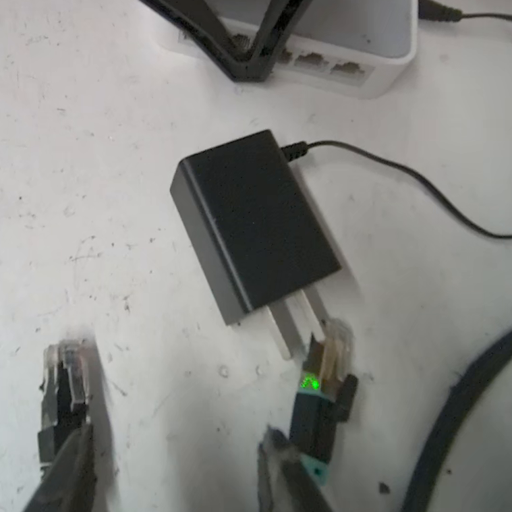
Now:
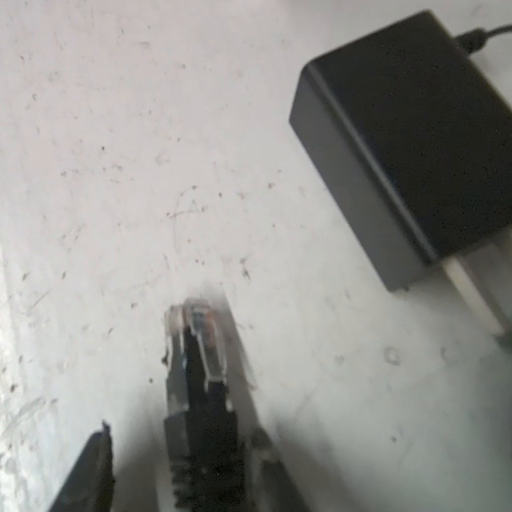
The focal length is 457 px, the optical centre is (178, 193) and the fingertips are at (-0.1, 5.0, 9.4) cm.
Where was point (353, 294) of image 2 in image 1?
[202, 326]
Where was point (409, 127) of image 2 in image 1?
[244, 216]
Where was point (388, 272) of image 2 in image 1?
[226, 312]
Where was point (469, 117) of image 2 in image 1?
[282, 213]
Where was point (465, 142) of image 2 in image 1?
[278, 231]
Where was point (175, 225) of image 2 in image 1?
[75, 267]
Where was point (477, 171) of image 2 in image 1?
[282, 251]
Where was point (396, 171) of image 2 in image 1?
[233, 247]
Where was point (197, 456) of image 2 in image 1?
[59, 460]
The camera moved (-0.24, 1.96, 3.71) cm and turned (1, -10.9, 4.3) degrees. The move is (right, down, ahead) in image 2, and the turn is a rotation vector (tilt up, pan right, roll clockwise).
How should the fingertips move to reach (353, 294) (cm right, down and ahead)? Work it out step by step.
Same point in image 1: (202, 326)
Lens distortion: small
Without the rotation = (202, 326) rotated by (-1, 10.9, -4.3) degrees = (302, 333)
Parallax in x = 302 − 353 = -51 px
Pixels from centre = 302 − 178 = 124 px
Depth = (focal length × move right − pixels from centre × move ahead) ÷ parallax = (457 × (-0.24) − 124 × 3.71) ÷ (-51) = (-109.68 − 460.04) ÷ (-51) = -569.72 ÷ (-51) = 11.2 cm
Right of the camera ≈ 4.3 cm
Down from the camera ≈ 2.3 cm
From the fingertips = (right, down, depth) − fingertips = (4.3, 2.3, 11.2) − (-0.1, 5.0, 9.4) = (4.4, -2.7, 1.8) cm
Would closing now pinch that exact spot? no
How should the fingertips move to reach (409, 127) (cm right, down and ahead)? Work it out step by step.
Same point in image 1: (244, 216)
Lens distortion: small
Without the rotation = (244, 216) rotated by (-1, 10.9, -4.3) degrees = (338, 217)
Parallax in y = 217 − 127 = 90 px
Pixels from centre = 217 − 193 = 24 px
Depth = (focal length × move down − pixels from centre × move ahead) ÷ parallax = (457 × 1.96 − 24 × 3.71) ÷ 90 = (895.72 − 89.04) ÷ 90 = 806.68 ÷ 90 = 9.0 cm
Right of the camera = (x − centre x) × depth ÷ focal length = (409 − 178) × 9.0 ÷ 457 = 4.5 cm
Down from the camera = (y − centre y) × depth ÷ focal length = (127 − 193) × 9.0 ÷ 457 = -1.3 cm
From the fingertips = (right, down, depth) − fingertips = (4.5, -1.3, 9.0) − (-0.1, 5.0, 9.4) = (4.6, -6.3, -0.4) cm
Would closing now pinch that exact spot? no
